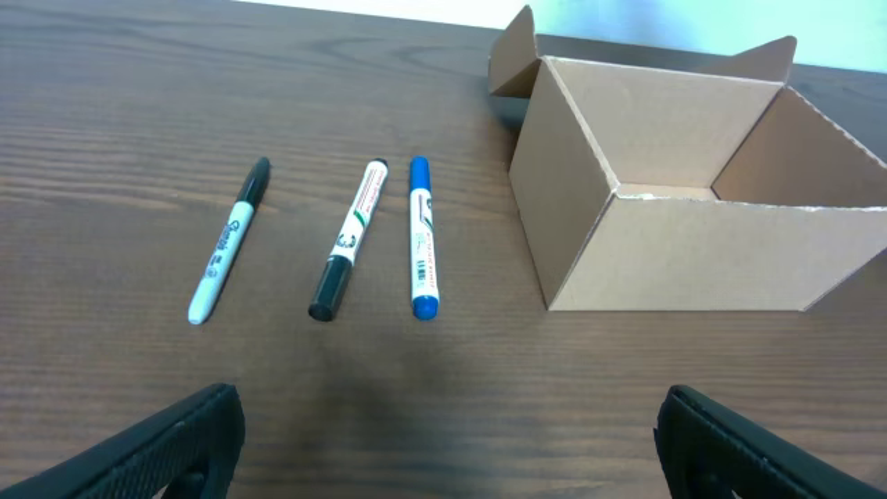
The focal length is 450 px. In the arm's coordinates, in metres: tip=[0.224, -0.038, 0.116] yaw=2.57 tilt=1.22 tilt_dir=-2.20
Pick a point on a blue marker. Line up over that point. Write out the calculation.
Blue marker: pixel (426, 297)
Going straight down, the gripper lands: below the image
Offset right in the image ≈ 0.007 m
Offset up in the image ≈ 0.115 m
Image right, in the arm's axes = (cos(yaw), sin(yaw)) = (cos(2.57), sin(2.57)) = (-0.841, 0.541)
Image up, in the arm's axes = (-sin(yaw), cos(yaw)) = (-0.541, -0.841)
Move = offset right · image right + offset up · image up = 0.007 · (-0.841, 0.541) + 0.115 · (-0.541, -0.841) = (-0.068, -0.093) m
Goal = tip + move = (0.224, -0.038) + (-0.068, -0.093) = (0.156, -0.131) m
Length of the move = √((-0.068)² + (-0.093)²) = 0.115 m
Lined up already (within 0.02 m)? 0.115 ≥ 0.02, so no
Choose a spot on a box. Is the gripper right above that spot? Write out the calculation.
Box: pixel (710, 167)
Going straight down, the gripper lands: below the image
Offset right in the image ≈ 0.246 m
Offset up in the image ≈ 0.274 m
Image right, in the arm's axes = (cos(yaw), sin(yaw)) = (cos(2.57), sin(2.57)) = (-0.841, 0.541)
Image up, in the arm's axes = (-sin(yaw), cos(yaw)) = (-0.541, -0.841)
Move = offset right · image right + offset up · image up = 0.246 · (-0.841, 0.541) + 0.274 · (-0.541, -0.841) = (-0.355, -0.097) m
Goal = tip + move = (0.224, -0.038) + (-0.355, -0.097) = (-0.131, -0.135) m
Length of the move = √((-0.355)² + (-0.097)²) = 0.368 m
Lined up (within 0.02 m)? 0.368 ≥ 0.02, so no
